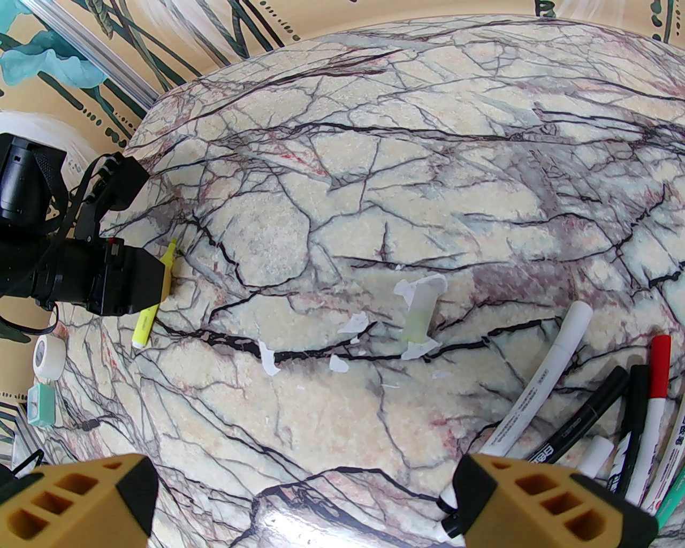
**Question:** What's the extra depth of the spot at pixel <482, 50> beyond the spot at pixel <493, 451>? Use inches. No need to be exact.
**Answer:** 5 inches

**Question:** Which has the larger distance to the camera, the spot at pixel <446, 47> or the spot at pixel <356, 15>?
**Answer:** the spot at pixel <356, 15>

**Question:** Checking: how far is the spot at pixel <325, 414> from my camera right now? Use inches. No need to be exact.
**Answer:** 9 inches

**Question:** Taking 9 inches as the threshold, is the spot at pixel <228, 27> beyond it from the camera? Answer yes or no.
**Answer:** yes

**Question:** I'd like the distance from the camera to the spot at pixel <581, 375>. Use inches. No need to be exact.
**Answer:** 6 inches

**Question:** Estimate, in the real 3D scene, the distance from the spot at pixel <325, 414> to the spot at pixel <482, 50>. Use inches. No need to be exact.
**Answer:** 15 inches

